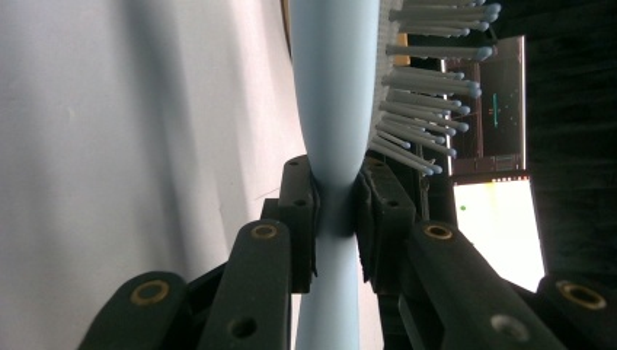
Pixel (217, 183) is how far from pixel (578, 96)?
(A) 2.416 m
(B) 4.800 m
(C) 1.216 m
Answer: (A) 2.416 m
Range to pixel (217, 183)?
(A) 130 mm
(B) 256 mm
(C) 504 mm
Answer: (A) 130 mm
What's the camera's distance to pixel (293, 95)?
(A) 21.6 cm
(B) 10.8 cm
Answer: (A) 21.6 cm
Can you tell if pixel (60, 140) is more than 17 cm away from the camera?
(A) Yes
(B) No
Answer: (B) No
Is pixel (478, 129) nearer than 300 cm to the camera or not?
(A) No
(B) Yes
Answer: (B) Yes
